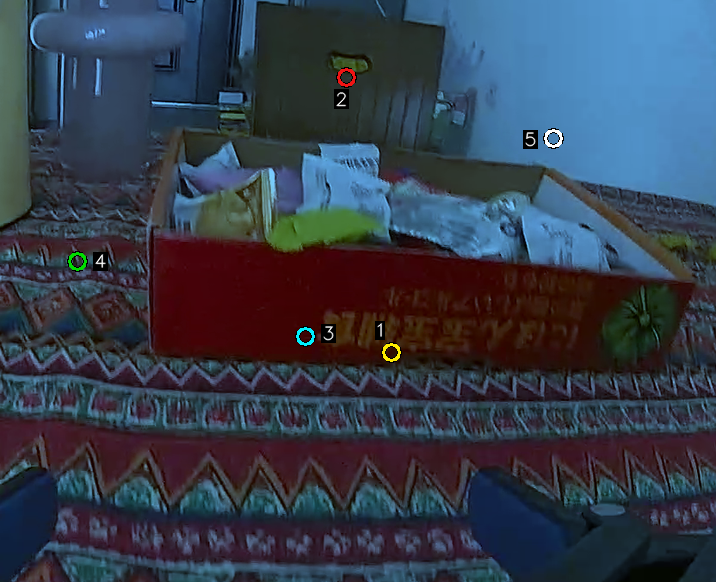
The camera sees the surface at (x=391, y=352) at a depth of 341 millimetres.
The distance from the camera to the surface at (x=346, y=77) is 1276 millimetres.
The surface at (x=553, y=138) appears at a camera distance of 1667 millimetres.
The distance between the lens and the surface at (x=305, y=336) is 325 millimetres.
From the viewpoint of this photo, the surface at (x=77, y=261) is 395 millimetres away.
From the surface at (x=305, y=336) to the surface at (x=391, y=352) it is 48 millimetres.
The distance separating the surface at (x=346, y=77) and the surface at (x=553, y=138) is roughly 680 millimetres.
